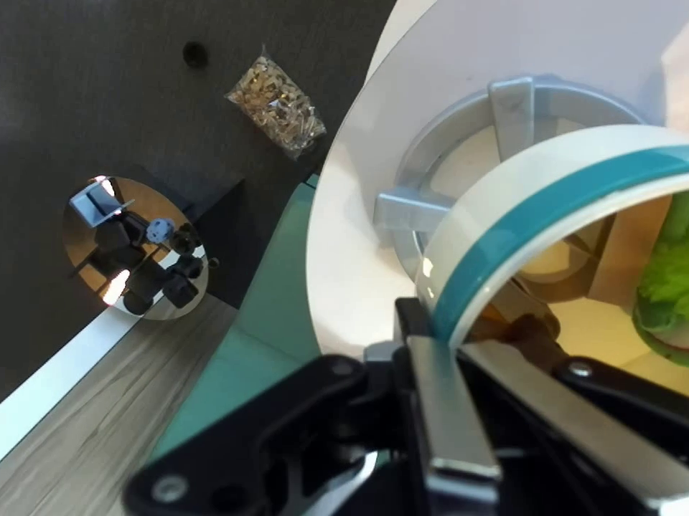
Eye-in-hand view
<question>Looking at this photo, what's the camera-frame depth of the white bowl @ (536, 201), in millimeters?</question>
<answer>133</answer>
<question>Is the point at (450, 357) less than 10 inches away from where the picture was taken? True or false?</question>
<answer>True</answer>
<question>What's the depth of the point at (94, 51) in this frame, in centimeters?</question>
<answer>159.0</answer>
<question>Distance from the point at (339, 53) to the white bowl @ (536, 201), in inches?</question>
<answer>54.8</answer>
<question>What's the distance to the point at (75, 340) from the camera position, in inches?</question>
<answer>62.2</answer>
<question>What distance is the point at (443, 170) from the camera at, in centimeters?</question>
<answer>26.1</answer>
